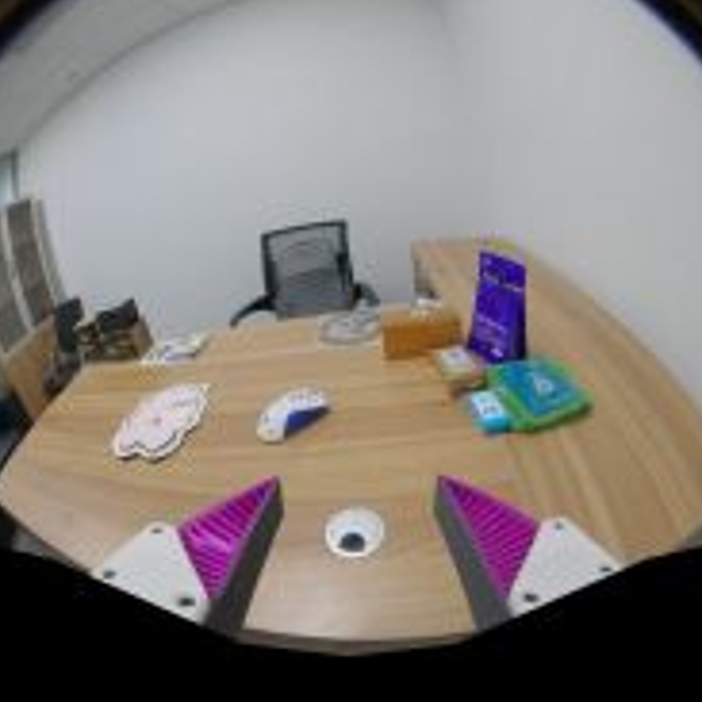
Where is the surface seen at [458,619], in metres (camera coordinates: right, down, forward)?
(0.087, 0.217, 0.192)

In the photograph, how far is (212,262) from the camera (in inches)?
74.26

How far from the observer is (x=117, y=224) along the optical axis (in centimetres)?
174.9

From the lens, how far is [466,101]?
1.355 meters

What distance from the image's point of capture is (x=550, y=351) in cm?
49.9

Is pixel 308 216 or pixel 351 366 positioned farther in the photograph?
pixel 308 216

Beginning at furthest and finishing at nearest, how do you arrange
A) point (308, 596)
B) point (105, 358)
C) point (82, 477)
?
point (105, 358) → point (82, 477) → point (308, 596)

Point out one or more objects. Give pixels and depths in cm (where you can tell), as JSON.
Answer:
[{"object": "purple standing card", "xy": [500, 304]}, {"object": "white mouse", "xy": [293, 416], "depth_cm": 44.1}, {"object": "cardboard box", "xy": [420, 324], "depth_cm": 53.8}, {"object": "round cable grommet", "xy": [351, 531]}, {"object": "teal box", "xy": [527, 400], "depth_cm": 38.8}, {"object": "black office chair", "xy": [304, 274], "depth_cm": 139.1}]

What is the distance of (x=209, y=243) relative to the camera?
1829 millimetres

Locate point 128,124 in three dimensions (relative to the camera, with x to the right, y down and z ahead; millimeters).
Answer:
(-1451, -1482, 1400)

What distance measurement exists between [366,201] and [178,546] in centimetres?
183.3

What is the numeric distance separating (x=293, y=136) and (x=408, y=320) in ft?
5.039

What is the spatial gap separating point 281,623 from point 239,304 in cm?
198.1

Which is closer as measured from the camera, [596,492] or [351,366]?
[596,492]

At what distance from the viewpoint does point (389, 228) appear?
175.3 centimetres

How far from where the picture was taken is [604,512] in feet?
0.767

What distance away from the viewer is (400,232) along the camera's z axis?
176.0 centimetres

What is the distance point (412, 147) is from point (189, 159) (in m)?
1.278
